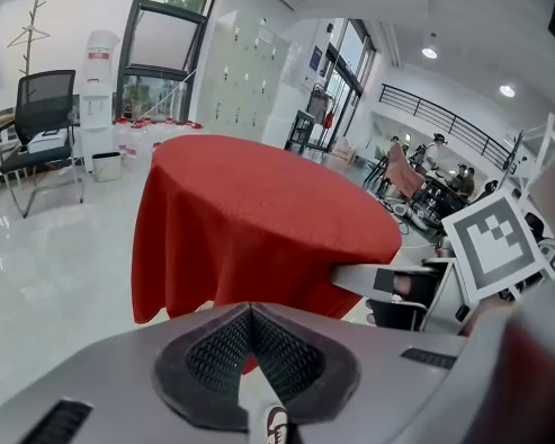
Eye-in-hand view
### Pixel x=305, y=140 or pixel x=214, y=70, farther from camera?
pixel x=305, y=140

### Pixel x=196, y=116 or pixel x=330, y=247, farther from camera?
pixel x=196, y=116

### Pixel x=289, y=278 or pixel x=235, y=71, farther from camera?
pixel x=235, y=71

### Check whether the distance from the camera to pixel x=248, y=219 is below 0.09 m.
no

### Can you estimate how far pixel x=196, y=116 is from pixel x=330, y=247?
about 2.33 m

